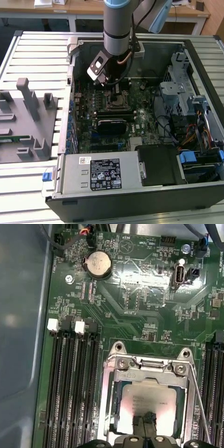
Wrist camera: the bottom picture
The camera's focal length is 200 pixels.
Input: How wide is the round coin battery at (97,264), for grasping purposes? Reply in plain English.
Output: 2.2 centimetres
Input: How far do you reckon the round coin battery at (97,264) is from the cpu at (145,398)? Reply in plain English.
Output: It comes to 11.5 centimetres.
